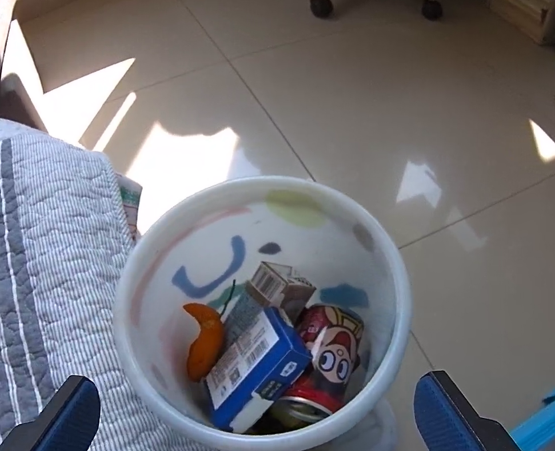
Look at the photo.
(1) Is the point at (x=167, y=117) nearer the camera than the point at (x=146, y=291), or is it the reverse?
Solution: the point at (x=146, y=291)
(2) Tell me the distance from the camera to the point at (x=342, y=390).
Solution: 29 cm
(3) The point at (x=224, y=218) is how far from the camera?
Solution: 31 cm
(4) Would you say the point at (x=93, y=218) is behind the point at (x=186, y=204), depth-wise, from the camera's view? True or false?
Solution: true
